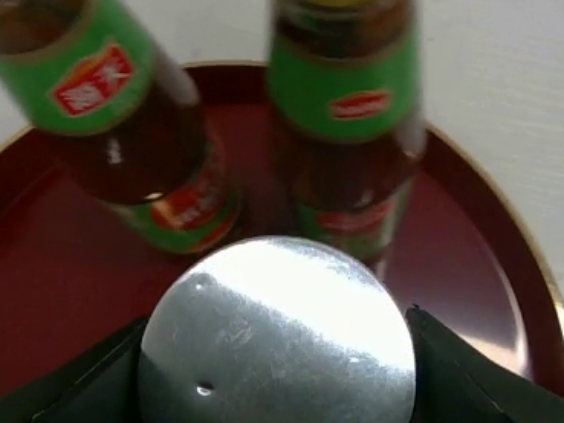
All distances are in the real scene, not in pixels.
How far is the spot at pixel (491, 17) located from the spot at pixel (509, 133)?
6.6 centimeters or so.
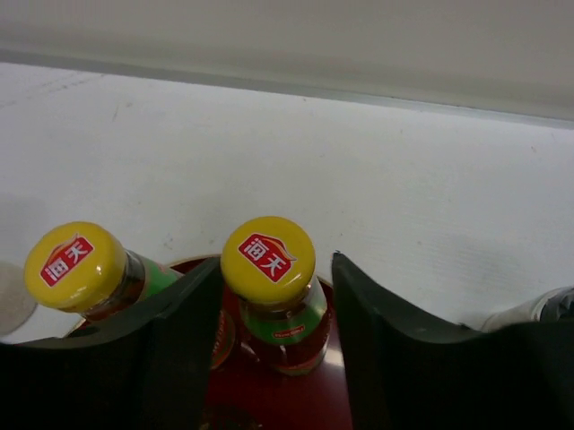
How far is the spot at pixel (379, 94) located from the spot at pixel (459, 243)?
19.8 centimeters or so.
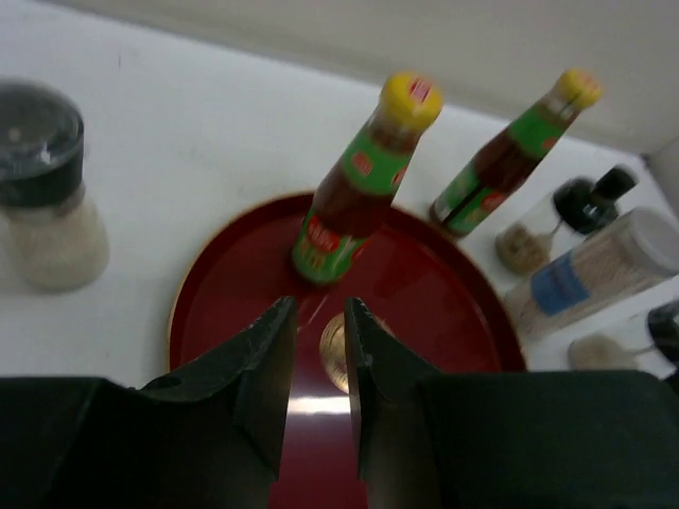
How far is the spot at pixel (678, 330) located from the spot at pixel (256, 356)?
39.0 centimeters or so.
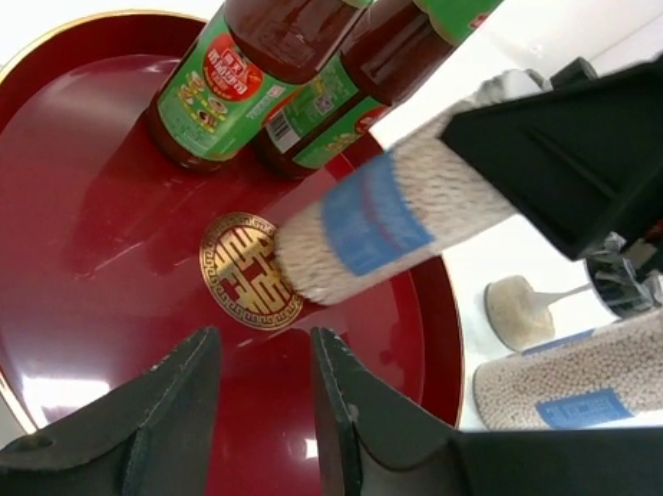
How far is the spot at pixel (445, 159) located from the spot at pixel (193, 436)?
16.6 centimeters or so.
